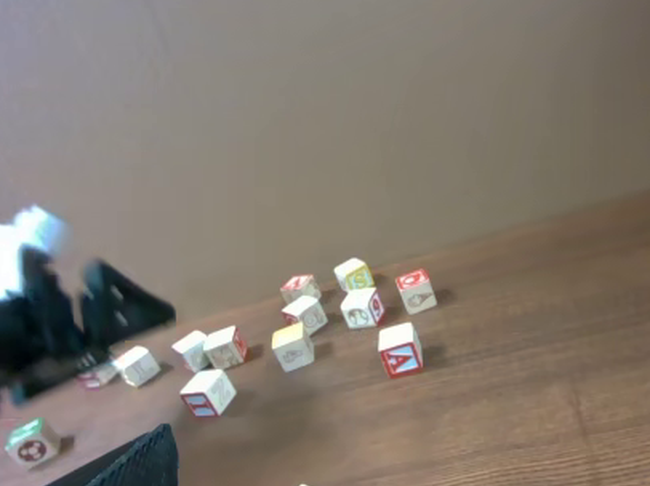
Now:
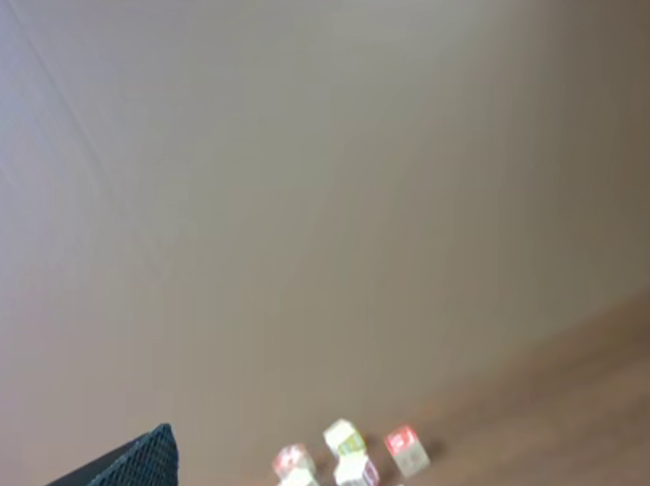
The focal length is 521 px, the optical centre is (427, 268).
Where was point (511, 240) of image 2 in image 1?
[563, 95]
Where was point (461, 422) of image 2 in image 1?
[474, 274]
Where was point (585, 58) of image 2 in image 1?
out of view
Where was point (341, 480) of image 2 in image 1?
[346, 308]
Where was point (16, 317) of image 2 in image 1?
[29, 90]
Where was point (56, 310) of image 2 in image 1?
[71, 90]
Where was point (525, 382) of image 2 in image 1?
[546, 247]
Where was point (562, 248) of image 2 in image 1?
[616, 115]
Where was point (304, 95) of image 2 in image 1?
out of view
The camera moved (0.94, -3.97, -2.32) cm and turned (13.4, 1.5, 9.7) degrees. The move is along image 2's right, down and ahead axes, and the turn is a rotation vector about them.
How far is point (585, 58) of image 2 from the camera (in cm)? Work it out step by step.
Match in image 1: out of view, so can't triangulate
Depth by eye: about 58.1 cm
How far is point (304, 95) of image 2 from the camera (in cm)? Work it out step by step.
Match in image 1: out of view, so can't triangulate
Depth by eye: about 55.9 cm
